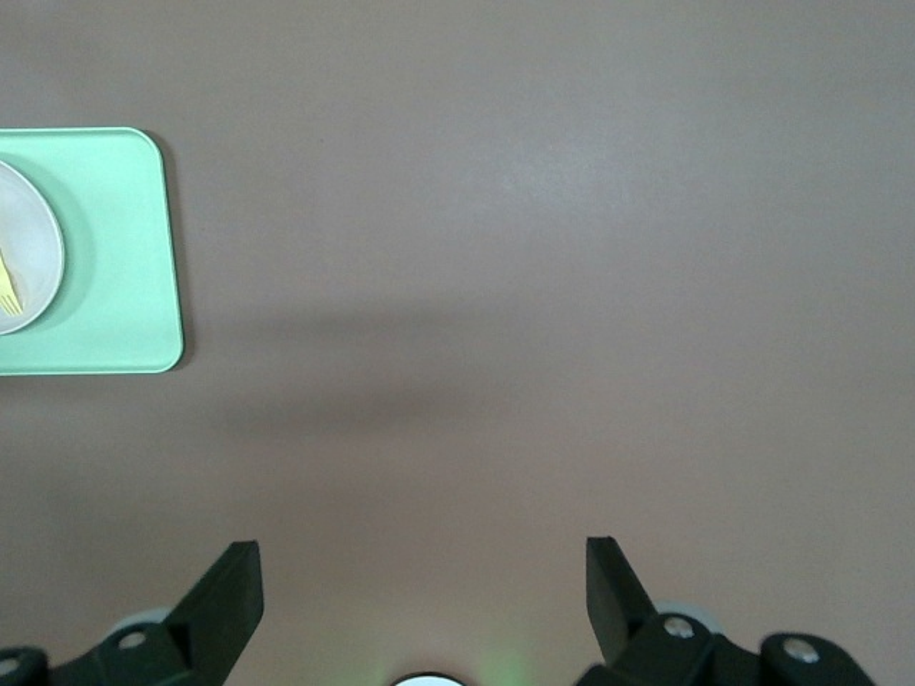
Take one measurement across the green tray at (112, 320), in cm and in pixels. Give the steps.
Actual span ≈ 27.1 cm
Edges: (91, 129), (91, 373)
Span in pixels = 373 - 129 = 244 px
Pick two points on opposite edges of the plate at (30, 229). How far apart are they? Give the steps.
Actual span ≈ 15.1 cm
Edges: (32, 185), (32, 322)
Span in pixels = 322 - 185 = 137 px
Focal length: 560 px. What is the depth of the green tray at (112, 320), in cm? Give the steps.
Depth = focal length × actual span / span in pixels = 560 × 27.1 / 244 = 62.2 cm
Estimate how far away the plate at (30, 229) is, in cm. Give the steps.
Depth = focal length × actual span / span in pixels = 560 × 15.1 / 137 = 61.7 cm
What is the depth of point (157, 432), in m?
0.654
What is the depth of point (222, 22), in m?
0.557
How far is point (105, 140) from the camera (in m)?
0.583
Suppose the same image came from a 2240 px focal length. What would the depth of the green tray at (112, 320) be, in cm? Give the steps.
Depth = focal length × actual span / span in pixels = 2240 × 27.1 / 244 = 248.8 cm
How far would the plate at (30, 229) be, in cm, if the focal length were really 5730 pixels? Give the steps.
Depth = focal length × actual span / span in pixels = 5730 × 15.1 / 137 = 631.6 cm
